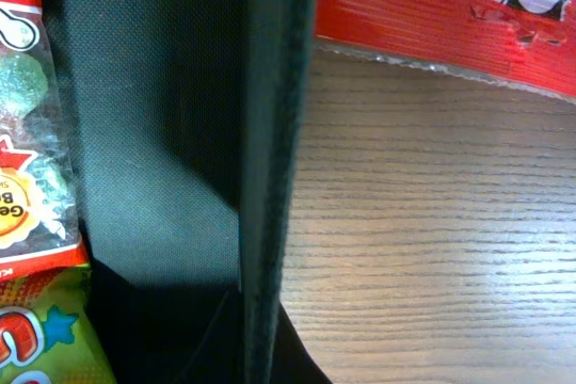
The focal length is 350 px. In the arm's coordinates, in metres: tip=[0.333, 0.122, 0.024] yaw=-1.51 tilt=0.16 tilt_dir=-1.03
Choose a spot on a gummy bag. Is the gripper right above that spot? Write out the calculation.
Gummy bag: pixel (0, 330)
Spot straight below the gripper: (231, 251)
Offset right in the picture ~ -0.068 m
Offset up in the picture ~ -0.005 m
Picture right, in the arm's axes = (cos(yaw), sin(yaw)) = (cos(-1.51), sin(-1.51)) = (0.061, -0.998)
Picture up, in the arm's axes = (-sin(yaw), cos(yaw)) = (0.998, 0.061)
Move = offset right * picture right + offset up * picture up = -0.068 * (0.061, -0.998) + (-0.005) * (0.998, 0.061) = (-0.009, 0.068) m
New position = tip + move = (0.333, 0.122) + (-0.009, 0.068) = (0.324, 0.190) m
Distance to move = sqrt((-0.009)**2 + 0.068**2) = 0.069 m
Lined up (within 0.02 m)? 0.069 >= 0.02, so no
